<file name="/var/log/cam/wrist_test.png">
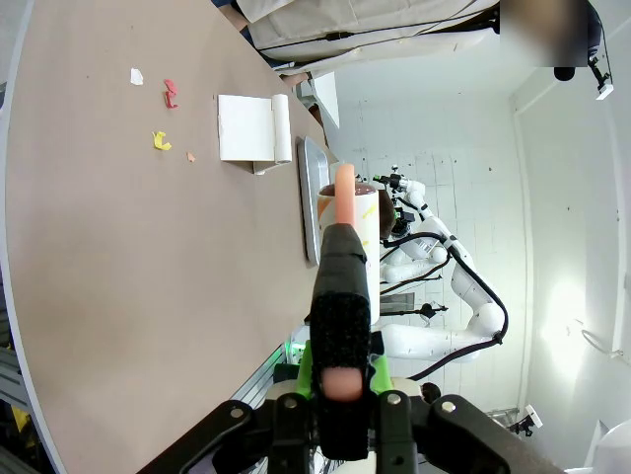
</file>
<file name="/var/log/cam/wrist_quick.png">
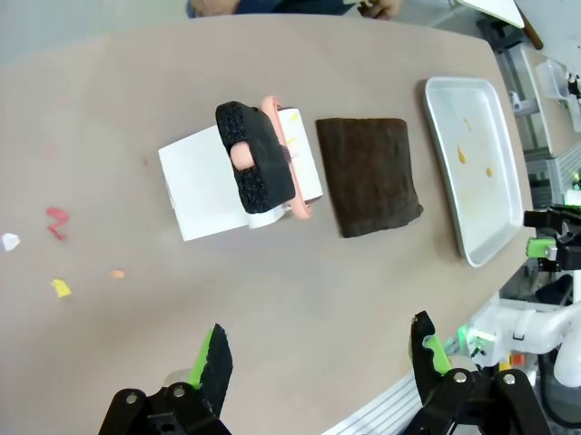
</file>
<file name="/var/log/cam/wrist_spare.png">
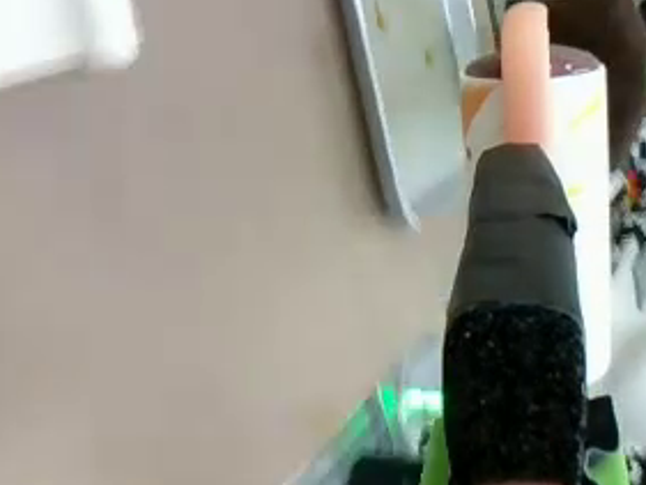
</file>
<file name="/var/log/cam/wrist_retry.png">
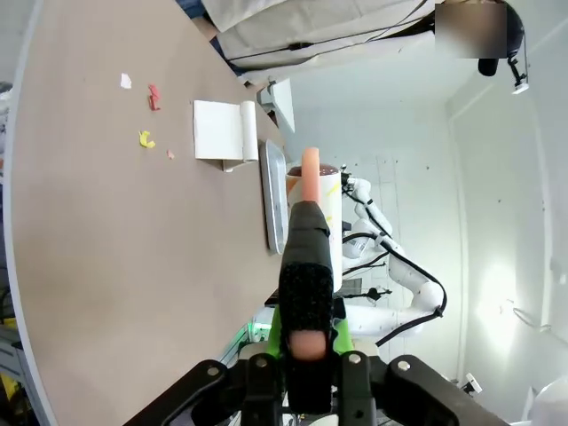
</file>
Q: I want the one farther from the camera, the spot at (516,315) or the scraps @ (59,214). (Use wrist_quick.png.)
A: The spot at (516,315) is further away.
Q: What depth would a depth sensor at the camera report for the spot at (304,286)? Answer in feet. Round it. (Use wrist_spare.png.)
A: It's about 2 ft away.
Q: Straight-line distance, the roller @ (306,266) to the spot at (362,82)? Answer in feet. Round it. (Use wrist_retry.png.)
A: My estimate is 13 ft.
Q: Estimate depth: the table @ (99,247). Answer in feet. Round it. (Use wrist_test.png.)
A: I'd estimate 1 ft.
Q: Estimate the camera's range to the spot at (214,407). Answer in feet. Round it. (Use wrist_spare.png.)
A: I'd say 2 ft.
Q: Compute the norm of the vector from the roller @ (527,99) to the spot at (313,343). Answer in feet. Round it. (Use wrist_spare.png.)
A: Estimated: 2 ft.
